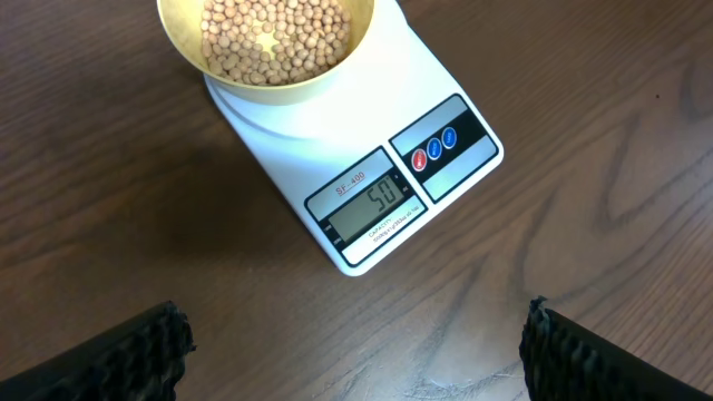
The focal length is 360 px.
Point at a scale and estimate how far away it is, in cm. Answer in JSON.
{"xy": [372, 152], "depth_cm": 24.7}
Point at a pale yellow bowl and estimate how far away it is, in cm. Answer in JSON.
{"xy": [186, 18], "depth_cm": 20.3}
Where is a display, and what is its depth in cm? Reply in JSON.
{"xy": [382, 196], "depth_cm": 24.5}
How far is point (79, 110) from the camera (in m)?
0.253
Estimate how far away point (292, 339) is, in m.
0.237
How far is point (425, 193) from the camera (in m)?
0.253
